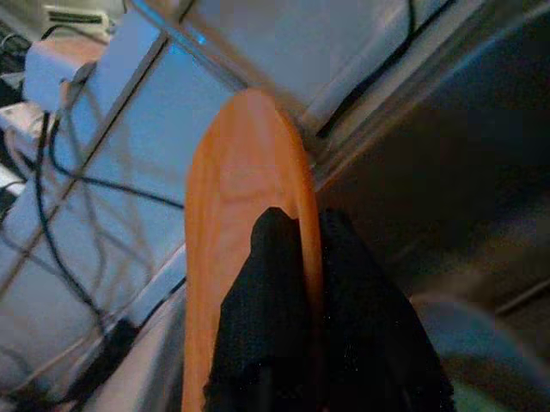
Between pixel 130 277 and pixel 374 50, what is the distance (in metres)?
0.447

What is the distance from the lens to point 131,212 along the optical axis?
0.456 meters

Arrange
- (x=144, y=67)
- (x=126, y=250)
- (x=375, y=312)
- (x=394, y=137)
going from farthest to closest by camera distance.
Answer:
(x=126, y=250) > (x=144, y=67) > (x=394, y=137) > (x=375, y=312)

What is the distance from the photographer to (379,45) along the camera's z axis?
1.204ft

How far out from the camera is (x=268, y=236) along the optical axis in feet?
0.249

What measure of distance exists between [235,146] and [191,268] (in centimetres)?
9.0

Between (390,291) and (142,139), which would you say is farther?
(142,139)

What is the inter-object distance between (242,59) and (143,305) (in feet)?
1.247

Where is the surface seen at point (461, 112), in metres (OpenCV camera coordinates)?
(0.160, -0.076, 0.294)

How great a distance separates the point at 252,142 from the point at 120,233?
15.23 inches

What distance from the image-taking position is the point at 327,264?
0.071 meters

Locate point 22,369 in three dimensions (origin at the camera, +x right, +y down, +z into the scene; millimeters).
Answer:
(-429, 286, 586)

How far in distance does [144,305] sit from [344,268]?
1.698ft

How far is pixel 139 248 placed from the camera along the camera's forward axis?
487mm

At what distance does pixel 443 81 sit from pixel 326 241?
0.269 metres

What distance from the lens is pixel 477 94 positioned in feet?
0.932

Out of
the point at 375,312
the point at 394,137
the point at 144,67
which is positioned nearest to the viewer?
the point at 375,312

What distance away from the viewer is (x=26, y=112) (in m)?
0.414

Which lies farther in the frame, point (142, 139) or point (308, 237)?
point (142, 139)

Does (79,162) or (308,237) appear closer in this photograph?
(308,237)

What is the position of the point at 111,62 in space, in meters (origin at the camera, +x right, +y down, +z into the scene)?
(-0.171, -0.146, 0.359)

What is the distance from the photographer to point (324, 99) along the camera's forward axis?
395 millimetres

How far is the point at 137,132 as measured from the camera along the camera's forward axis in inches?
15.80
